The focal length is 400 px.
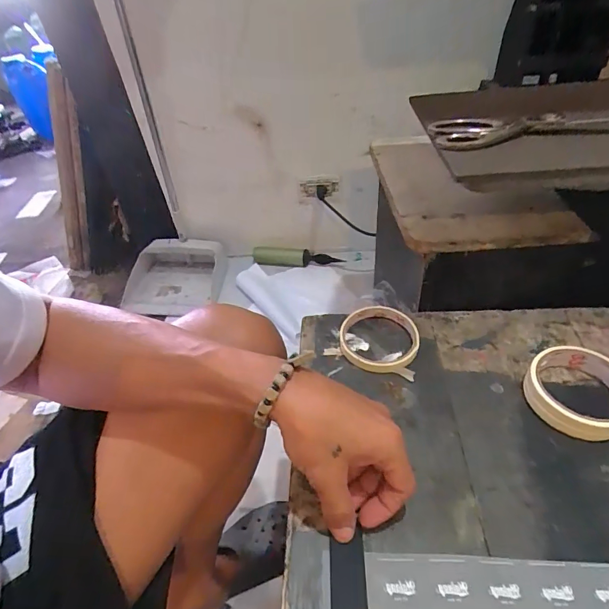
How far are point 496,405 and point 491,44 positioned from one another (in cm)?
84.0

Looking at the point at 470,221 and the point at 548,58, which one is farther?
the point at 548,58

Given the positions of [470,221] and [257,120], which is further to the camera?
[257,120]

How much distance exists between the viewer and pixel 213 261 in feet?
3.840

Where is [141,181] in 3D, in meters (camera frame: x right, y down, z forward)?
(-0.454, -0.343, 1.110)

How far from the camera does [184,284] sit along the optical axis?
4.000 ft

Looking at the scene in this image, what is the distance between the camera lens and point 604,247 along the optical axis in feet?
1.804

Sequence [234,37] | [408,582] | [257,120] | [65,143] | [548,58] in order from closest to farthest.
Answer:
[408,582], [234,37], [548,58], [257,120], [65,143]

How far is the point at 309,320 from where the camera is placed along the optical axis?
1.591ft

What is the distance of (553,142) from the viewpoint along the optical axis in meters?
0.431

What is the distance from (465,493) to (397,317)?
0.644 feet

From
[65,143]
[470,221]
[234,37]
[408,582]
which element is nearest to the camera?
[408,582]

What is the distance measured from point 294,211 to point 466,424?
3.050ft

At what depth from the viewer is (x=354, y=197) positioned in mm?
1091

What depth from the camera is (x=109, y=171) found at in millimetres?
1128

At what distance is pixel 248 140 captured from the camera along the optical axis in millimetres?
1077

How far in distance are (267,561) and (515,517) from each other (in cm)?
39.2

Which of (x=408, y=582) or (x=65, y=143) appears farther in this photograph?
(x=65, y=143)

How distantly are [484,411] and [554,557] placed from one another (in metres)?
0.122

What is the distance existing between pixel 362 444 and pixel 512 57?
86.4 centimetres

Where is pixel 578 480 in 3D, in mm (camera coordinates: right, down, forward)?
(228, 146, 331)

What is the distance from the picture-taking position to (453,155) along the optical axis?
420mm

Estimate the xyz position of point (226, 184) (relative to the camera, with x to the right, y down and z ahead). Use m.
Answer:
(-0.241, -0.369, 1.231)
